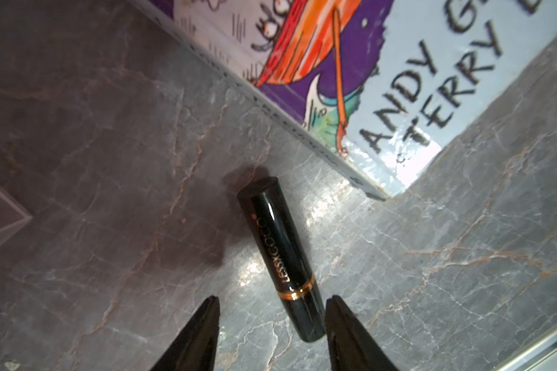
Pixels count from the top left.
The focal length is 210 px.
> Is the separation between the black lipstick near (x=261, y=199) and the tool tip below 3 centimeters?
No
